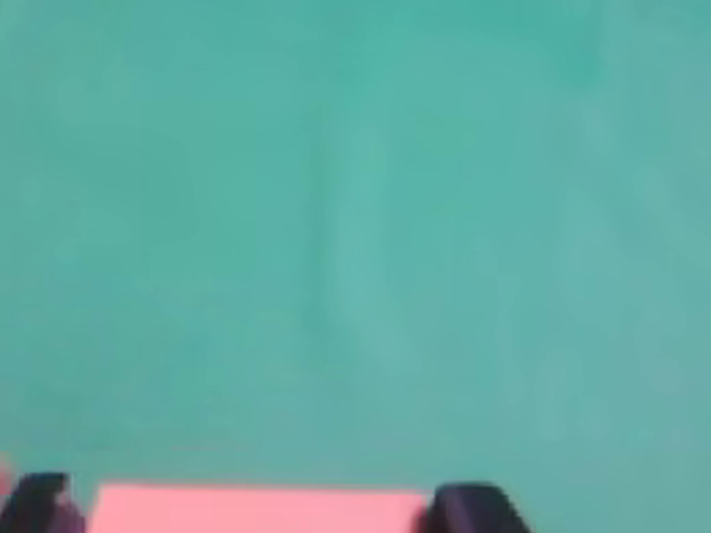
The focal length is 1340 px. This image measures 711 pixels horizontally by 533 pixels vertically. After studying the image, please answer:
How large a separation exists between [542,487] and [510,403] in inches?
1.17

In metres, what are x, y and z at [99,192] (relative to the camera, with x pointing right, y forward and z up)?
(-0.094, 0.489, 0.027)

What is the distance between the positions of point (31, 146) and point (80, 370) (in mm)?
90

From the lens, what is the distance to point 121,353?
470 millimetres

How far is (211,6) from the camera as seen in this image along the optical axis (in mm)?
515

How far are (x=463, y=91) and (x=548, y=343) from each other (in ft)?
0.329

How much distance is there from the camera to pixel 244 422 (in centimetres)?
46.3

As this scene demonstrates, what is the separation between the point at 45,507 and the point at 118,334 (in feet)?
1.195

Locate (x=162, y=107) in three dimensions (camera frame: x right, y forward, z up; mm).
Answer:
(-73, 501, 60)

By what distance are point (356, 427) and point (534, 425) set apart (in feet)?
0.197

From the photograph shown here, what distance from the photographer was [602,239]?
48.6cm

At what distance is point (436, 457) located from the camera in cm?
46.1

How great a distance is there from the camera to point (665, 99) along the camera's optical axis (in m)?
0.503

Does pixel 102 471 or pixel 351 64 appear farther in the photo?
pixel 351 64

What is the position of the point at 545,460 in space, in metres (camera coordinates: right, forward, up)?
(0.063, 0.461, -0.065)

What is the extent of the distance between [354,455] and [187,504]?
1.128 ft

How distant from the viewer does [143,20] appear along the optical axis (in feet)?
1.683

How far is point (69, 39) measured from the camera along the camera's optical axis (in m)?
0.510

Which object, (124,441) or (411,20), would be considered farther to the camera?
(411,20)

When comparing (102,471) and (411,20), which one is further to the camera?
(411,20)

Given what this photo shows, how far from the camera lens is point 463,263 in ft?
1.584
